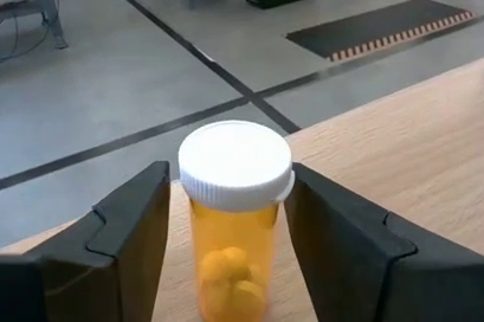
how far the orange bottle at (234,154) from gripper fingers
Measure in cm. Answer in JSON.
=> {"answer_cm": 1.8}
